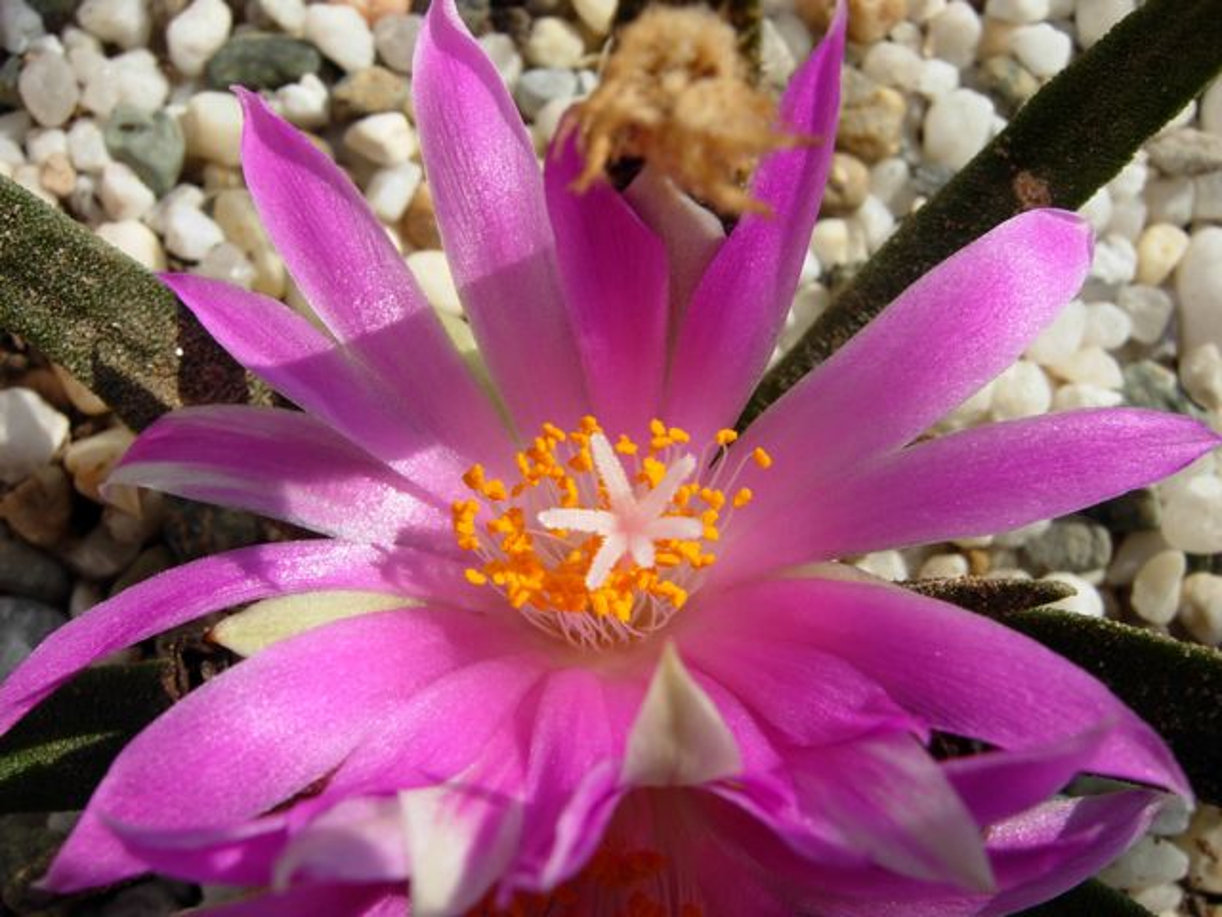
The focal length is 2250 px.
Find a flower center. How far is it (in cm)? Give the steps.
Location: (602, 528)
Edges: (468, 570), (770, 463)
Span in pixels = √((770 - 468)² + (570 - 463)²) = 320 px
Real span ≈ 1.5 cm
Distance = focal length · real span / span in pixels = 2250 · 1.5 / 320 = 10.5 cm
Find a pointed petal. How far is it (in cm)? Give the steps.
Location: (970, 486)
Edges: (722, 551), (1207, 428)
Span in pixels = √((1207 - 722)² + (551 - 428)²) = 500 px
Real span ≈ 2.2 cm
Distance = focal length · real span / span in pixels = 2250 · 2.2 / 500 = 9.9 cm
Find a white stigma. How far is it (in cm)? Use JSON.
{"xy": [627, 514], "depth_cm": 10.1}
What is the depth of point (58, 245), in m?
0.112
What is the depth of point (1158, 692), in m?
0.103
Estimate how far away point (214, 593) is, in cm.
9.8
